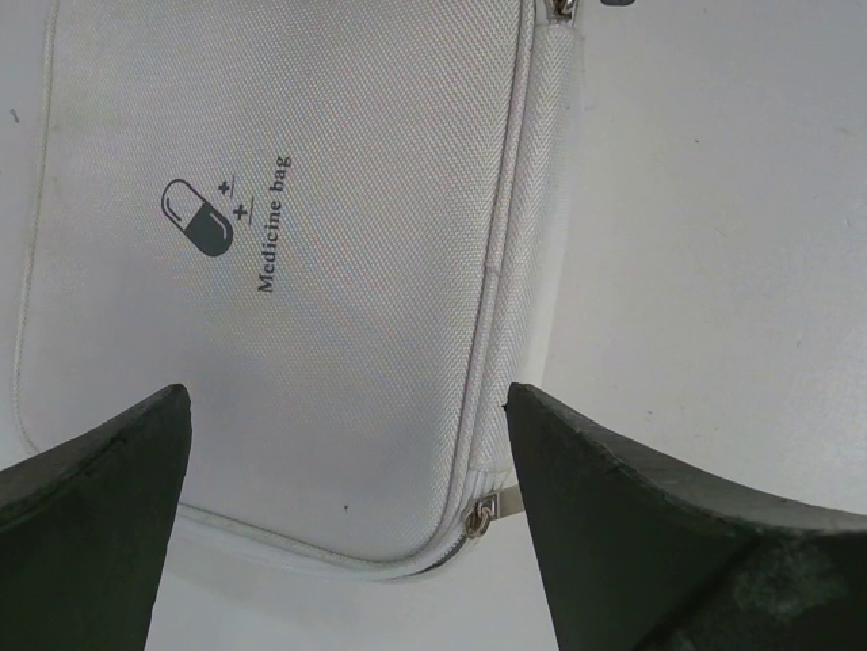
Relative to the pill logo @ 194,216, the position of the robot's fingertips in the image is lower.
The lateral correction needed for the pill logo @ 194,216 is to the left.
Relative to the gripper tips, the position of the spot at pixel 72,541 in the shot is lower.
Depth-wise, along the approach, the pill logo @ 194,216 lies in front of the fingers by 11 cm.
